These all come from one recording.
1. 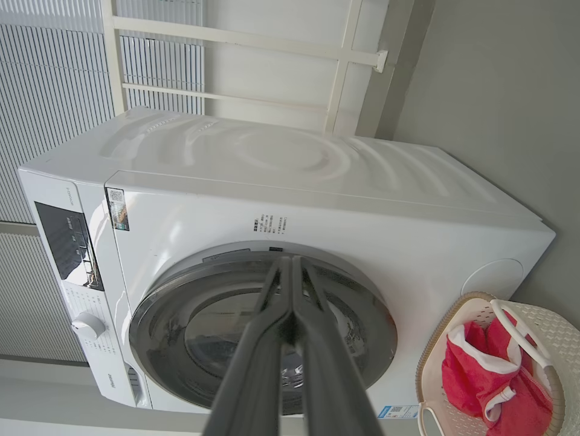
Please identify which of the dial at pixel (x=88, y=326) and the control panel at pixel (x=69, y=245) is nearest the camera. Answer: The control panel
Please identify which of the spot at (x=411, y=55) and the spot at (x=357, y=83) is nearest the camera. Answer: The spot at (x=411, y=55)
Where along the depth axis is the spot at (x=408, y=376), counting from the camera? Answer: 63.8 cm
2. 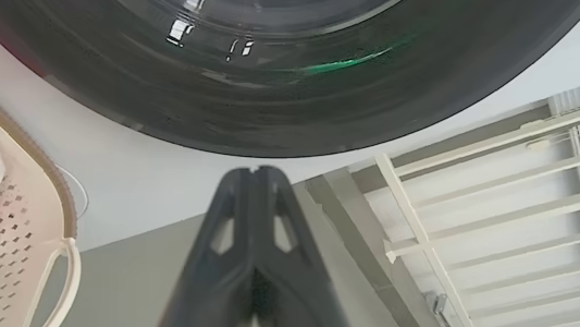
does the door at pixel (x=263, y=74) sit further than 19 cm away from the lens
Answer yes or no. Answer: Yes
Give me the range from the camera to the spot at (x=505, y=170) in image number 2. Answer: 184.5 cm
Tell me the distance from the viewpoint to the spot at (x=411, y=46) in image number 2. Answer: 41.0 cm
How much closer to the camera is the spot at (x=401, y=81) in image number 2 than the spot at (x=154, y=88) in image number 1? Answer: 86.4 cm
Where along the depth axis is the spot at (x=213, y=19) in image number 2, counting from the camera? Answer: 44.1 cm
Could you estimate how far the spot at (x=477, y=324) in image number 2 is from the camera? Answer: 235.0 cm
